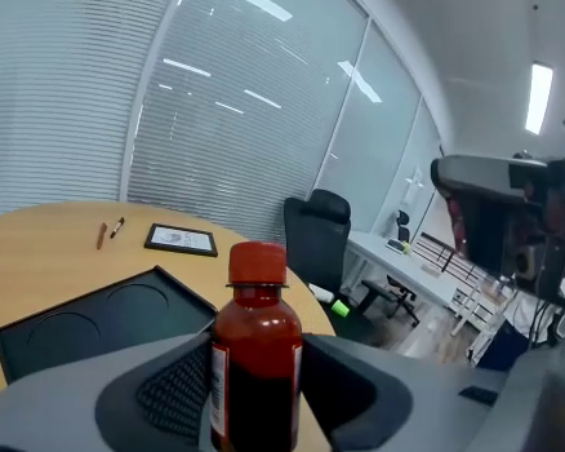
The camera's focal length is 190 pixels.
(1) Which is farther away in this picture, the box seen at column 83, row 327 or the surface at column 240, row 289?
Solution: Probably the box seen at column 83, row 327.
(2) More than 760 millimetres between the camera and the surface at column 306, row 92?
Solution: yep
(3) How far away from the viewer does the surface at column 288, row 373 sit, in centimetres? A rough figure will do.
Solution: The surface at column 288, row 373 sits about 7 centimetres away.
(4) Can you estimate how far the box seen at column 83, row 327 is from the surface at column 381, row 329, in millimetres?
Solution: Best guess: 2162 millimetres.
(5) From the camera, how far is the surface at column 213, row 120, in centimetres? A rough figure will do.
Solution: 79 centimetres, roughly.
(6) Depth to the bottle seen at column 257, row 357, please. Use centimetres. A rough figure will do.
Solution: 7 centimetres, roughly.
